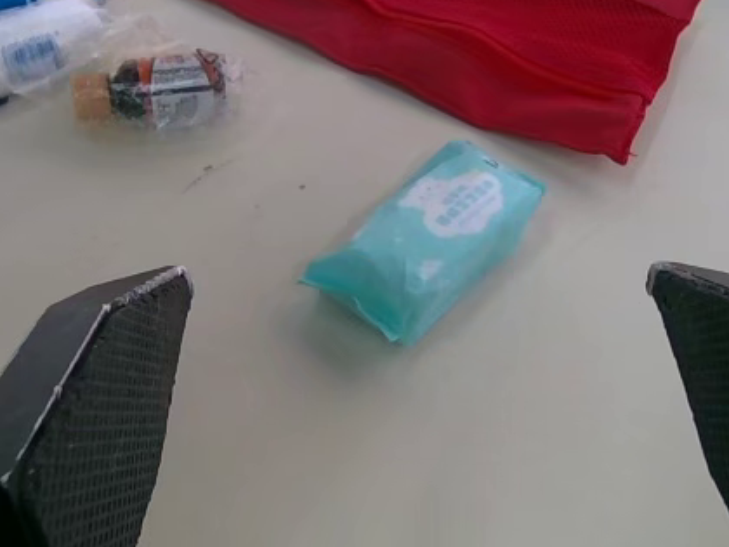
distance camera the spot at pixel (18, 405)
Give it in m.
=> 0.06 m or so.
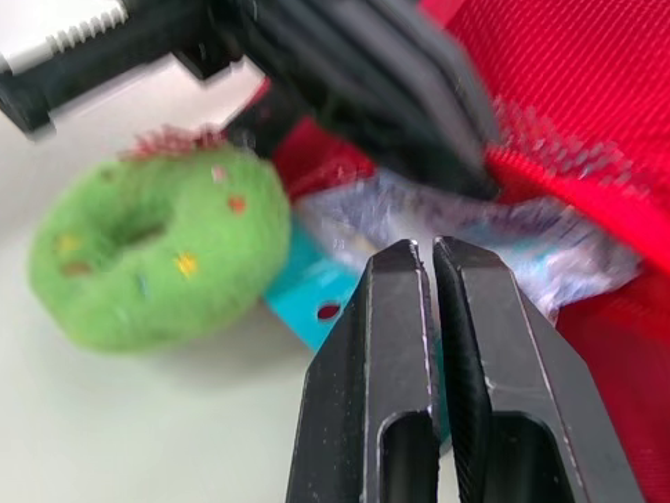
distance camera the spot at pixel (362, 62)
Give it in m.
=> 0.12 m or so.
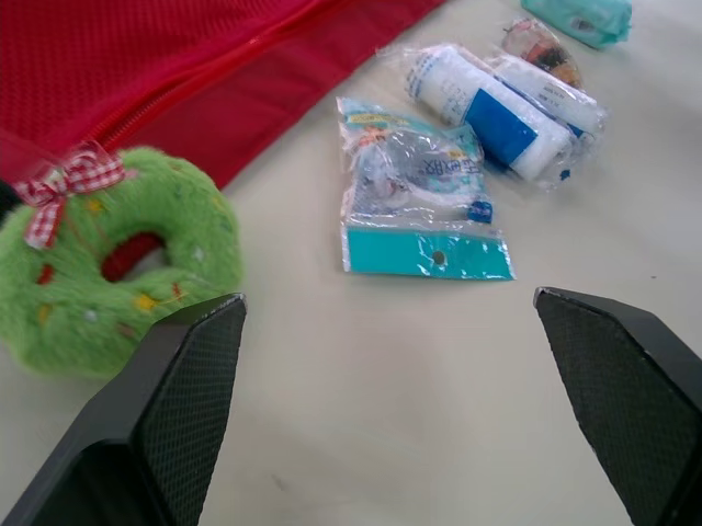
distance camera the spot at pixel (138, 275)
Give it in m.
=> 0.13 m or so.
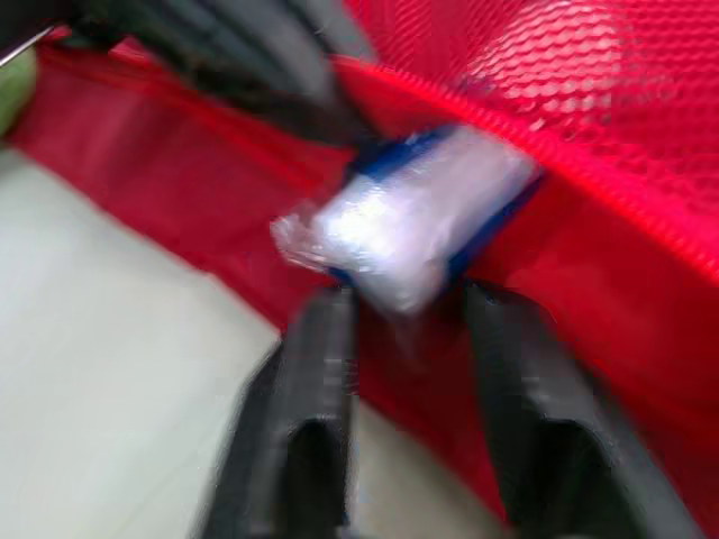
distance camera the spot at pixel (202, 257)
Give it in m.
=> 0.13 m or so.
